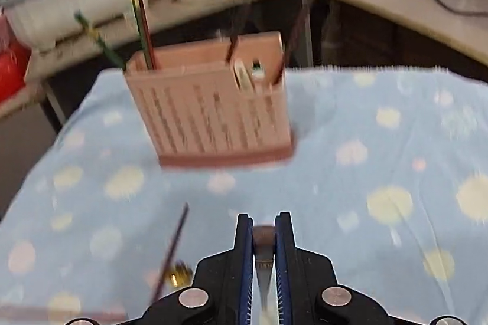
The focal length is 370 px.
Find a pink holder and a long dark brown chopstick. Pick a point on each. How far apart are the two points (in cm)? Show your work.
Pink holder: pixel (201, 121), depth ≈ 42.9 cm
Long dark brown chopstick: pixel (175, 241), depth ≈ 38.7 cm
Offset across the image ≈ 13.6 cm
Depth offset = 42.9 - 38.7 = 4.2 cm
Straight-line distance = √(offset across the image² + depth offset²) = √(13.6² + 4.2²) = 14.2 cm
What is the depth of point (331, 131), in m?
0.485
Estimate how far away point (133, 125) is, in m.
0.574
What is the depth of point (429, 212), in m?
0.357
